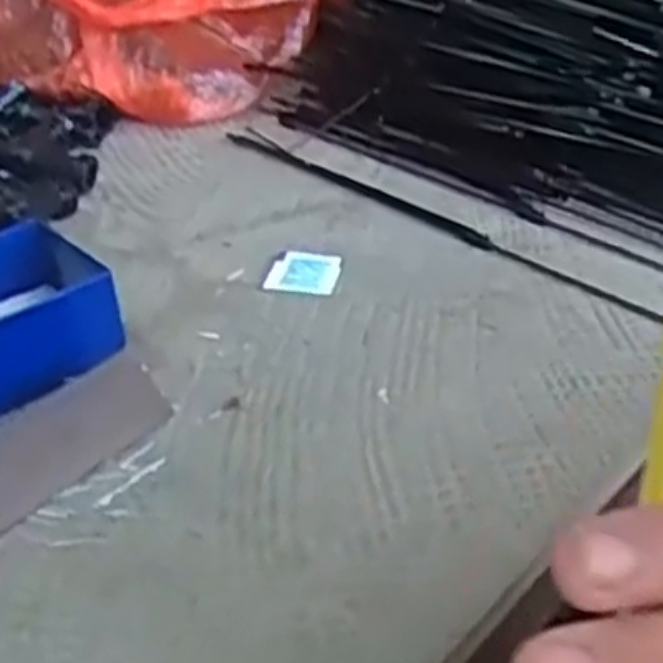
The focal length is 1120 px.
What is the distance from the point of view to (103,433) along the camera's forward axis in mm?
485

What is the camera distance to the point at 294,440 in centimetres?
47.8

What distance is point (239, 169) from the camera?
72.0cm

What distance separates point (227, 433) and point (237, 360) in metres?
0.053

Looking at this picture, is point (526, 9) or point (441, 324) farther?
point (526, 9)

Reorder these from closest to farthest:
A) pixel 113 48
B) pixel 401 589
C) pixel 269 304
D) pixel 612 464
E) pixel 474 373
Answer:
pixel 401 589 → pixel 612 464 → pixel 474 373 → pixel 269 304 → pixel 113 48

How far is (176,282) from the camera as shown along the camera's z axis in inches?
24.06

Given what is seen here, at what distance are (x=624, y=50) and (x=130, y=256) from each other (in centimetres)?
32.6

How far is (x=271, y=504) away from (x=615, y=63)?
38.1cm

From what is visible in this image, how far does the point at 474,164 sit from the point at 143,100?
0.250 m

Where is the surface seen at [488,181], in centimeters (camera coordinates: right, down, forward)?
(9.3, -8.9, 66.1)

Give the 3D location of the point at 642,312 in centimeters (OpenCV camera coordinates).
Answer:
(14.9, -0.9, 53.1)

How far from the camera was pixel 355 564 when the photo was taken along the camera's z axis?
1.358ft

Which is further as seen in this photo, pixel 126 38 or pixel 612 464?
pixel 126 38

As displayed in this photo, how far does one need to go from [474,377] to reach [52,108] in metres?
0.425

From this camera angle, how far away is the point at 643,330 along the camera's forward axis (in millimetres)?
518

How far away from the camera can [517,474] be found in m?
0.446

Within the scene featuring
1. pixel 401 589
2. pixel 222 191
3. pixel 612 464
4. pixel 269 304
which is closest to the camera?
pixel 401 589

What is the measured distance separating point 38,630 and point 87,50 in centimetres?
48.9

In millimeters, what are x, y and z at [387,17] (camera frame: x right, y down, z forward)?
(39, -223, 784)

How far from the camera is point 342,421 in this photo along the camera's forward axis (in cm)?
48.4

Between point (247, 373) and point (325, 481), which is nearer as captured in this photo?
point (325, 481)

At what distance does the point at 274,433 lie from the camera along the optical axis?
48.4 centimetres
